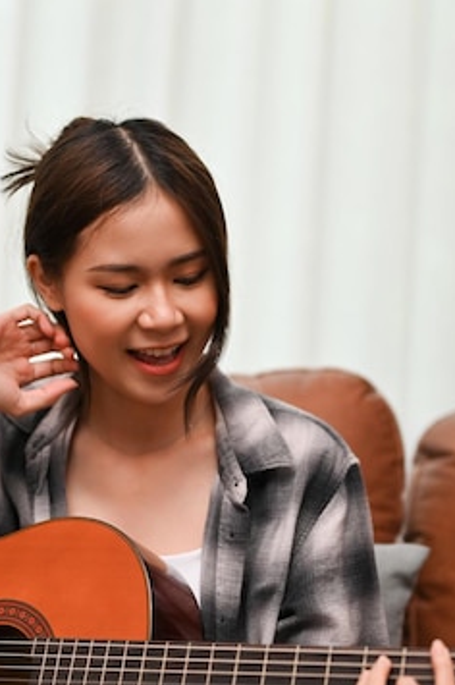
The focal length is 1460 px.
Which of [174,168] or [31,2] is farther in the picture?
[31,2]

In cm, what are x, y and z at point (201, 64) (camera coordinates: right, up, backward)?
(-5, 48, -257)

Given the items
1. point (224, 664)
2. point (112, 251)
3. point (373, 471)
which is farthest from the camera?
point (373, 471)

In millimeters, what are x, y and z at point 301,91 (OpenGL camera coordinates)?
(127, 431, -2558)

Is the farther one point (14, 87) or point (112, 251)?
point (14, 87)

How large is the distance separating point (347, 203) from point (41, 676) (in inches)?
51.9

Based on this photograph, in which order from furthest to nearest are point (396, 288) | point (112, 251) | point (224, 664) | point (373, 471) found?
point (396, 288) > point (373, 471) > point (112, 251) > point (224, 664)

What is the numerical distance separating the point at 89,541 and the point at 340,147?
1.21m

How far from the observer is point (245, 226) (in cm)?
253

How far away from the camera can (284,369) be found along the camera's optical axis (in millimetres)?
2304

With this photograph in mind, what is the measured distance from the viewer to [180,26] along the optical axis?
2.57 metres

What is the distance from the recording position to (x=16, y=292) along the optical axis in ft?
8.44

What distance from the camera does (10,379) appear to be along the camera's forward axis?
5.68 feet

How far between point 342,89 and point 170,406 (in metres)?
0.98

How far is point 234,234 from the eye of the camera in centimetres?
255

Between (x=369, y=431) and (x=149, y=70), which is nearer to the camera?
(x=369, y=431)

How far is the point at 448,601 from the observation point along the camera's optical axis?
6.62 ft

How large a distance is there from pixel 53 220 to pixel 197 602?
0.46m

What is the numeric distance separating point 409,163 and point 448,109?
4.7 inches

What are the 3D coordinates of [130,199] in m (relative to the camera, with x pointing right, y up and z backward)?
(-0.11, 0.16, -1.63)

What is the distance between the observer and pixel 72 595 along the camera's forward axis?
4.88 feet

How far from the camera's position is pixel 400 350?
2.51 metres

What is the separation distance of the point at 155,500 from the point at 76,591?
0.25 m
